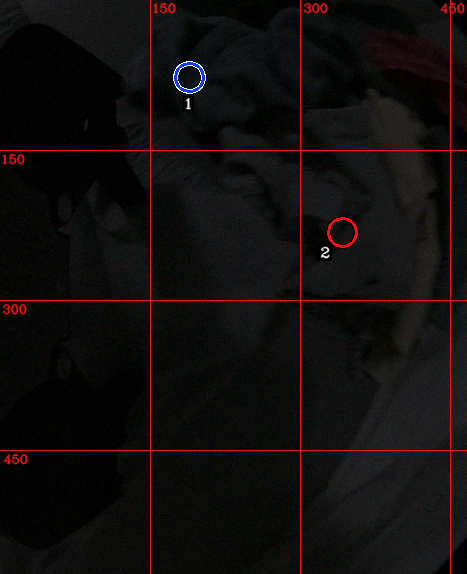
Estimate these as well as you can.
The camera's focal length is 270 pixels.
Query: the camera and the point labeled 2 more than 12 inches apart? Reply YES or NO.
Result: NO
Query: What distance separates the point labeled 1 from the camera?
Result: 6.2 inches
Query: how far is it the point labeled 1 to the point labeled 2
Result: 6.7 inches
